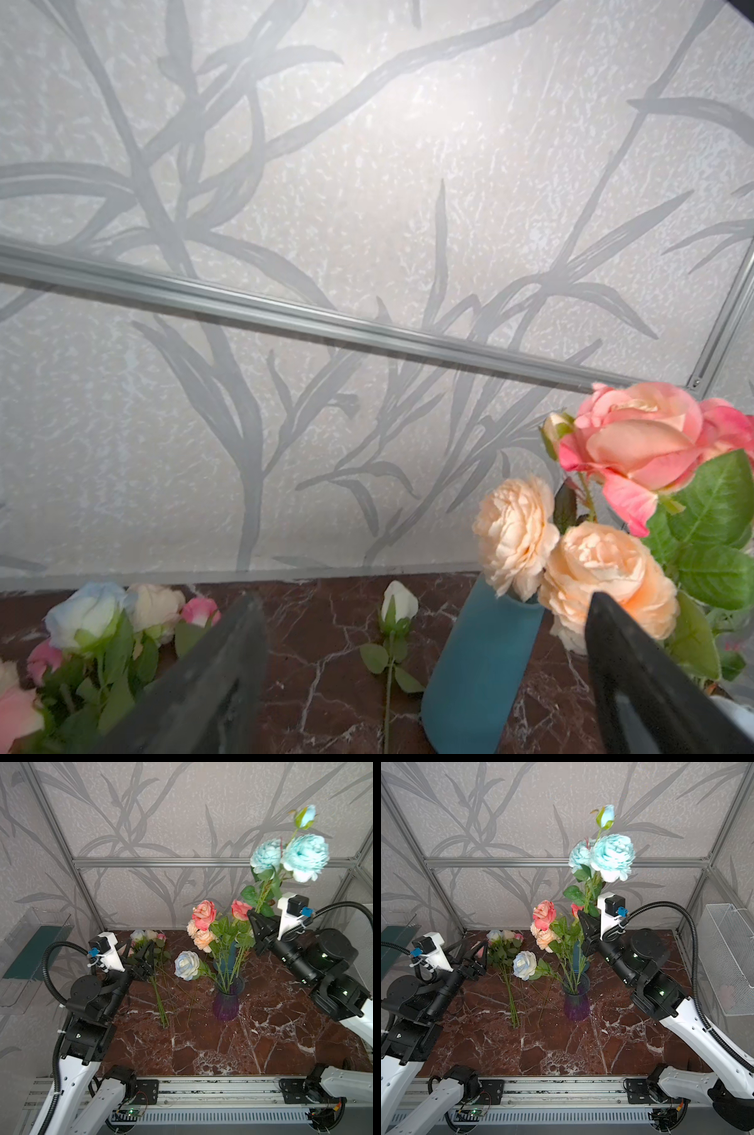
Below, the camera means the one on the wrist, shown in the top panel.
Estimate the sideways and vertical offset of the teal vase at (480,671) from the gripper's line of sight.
Right: 6.3 cm and down: 38.3 cm.
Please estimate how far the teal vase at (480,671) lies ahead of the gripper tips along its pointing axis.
~21.1 cm.
